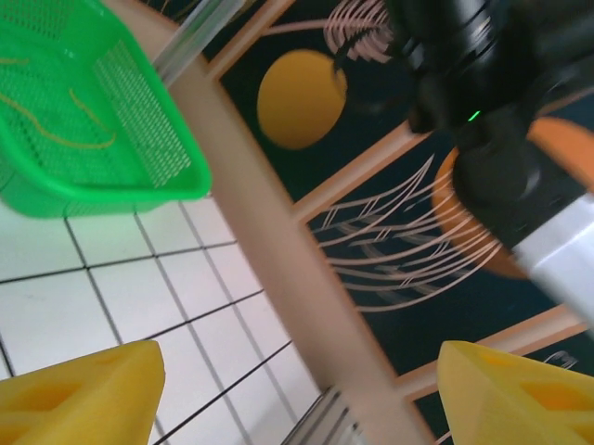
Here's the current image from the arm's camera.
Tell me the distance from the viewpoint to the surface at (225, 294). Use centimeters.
56.6 cm

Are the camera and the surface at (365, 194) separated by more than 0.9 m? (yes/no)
No

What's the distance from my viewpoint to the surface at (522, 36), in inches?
8.4 in

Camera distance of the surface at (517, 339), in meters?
0.536 m

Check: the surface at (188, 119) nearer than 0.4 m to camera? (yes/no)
No

